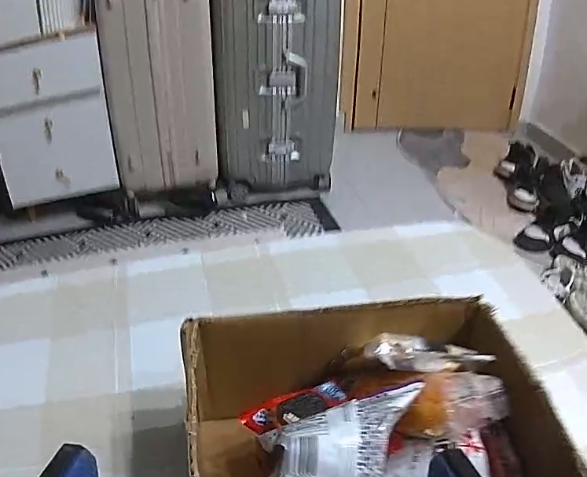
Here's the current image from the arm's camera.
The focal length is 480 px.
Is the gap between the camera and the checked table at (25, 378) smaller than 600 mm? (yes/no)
yes
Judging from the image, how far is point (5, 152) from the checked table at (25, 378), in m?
1.206 m
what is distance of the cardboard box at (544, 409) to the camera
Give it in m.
0.236 m
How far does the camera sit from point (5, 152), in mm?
1302 mm
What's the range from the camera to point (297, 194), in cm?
162.4 cm
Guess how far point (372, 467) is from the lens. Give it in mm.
206 mm
